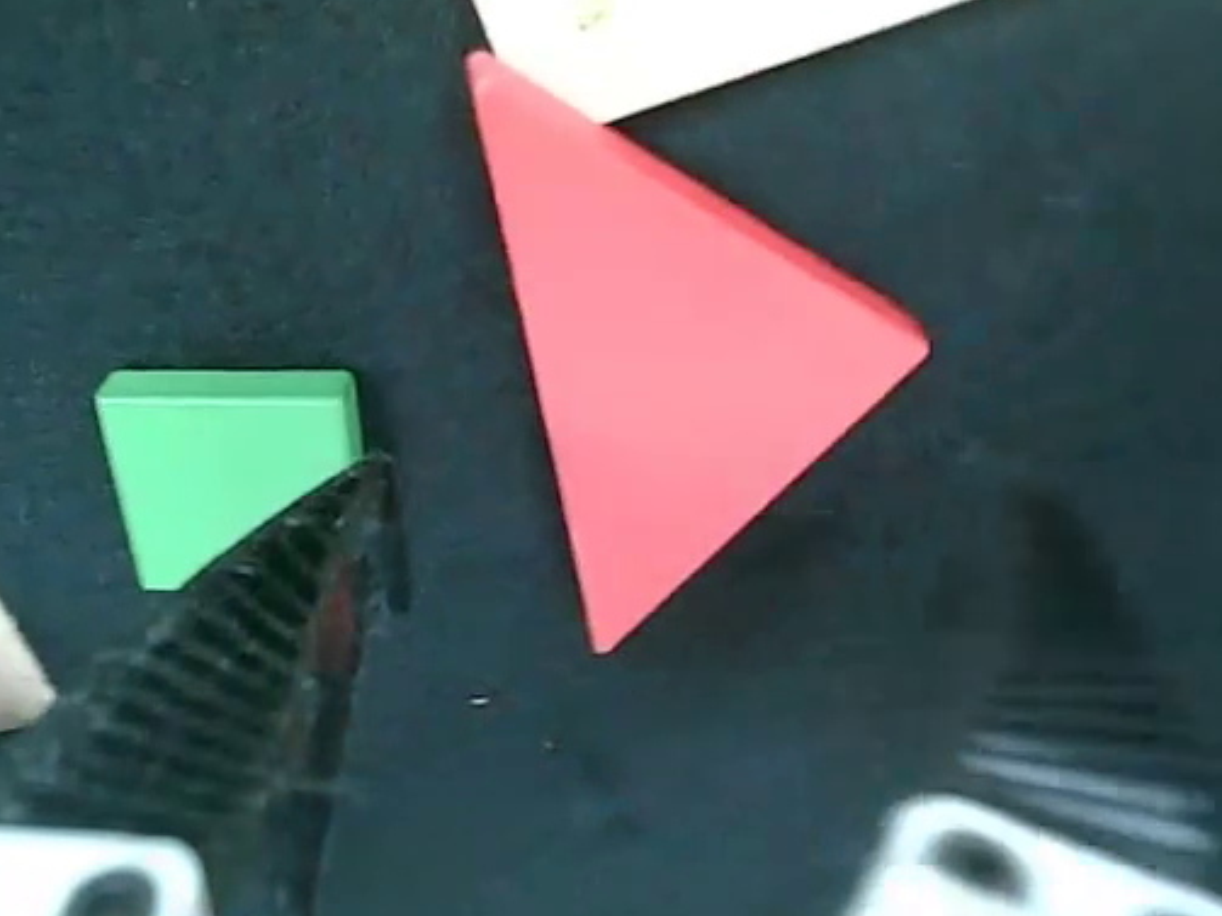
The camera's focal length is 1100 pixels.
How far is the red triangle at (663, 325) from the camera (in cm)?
14.2
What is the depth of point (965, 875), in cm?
7.2
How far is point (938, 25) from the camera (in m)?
0.129
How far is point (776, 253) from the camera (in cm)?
13.6
